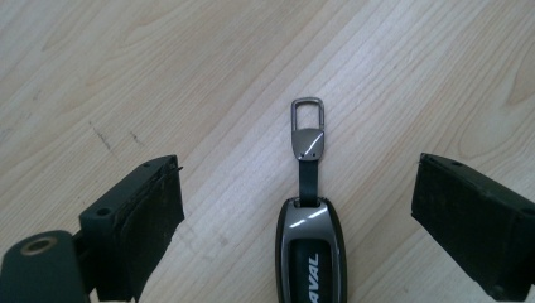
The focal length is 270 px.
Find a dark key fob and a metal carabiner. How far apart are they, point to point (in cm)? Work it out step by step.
Dark key fob: pixel (309, 244), depth ≈ 16.1 cm
Metal carabiner: pixel (307, 136), depth ≈ 17.2 cm
Gap in the image plane ≈ 6.4 cm
Depth gap = 17.2 - 16.1 = 1.1 cm
Total distance = sqrt(gap in the image plane^2 + depth gap^2) = sqrt(6.4^2 + 1.1^2) = 6.5 cm
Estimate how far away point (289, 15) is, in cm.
19.3
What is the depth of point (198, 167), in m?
0.193
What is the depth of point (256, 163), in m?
0.186
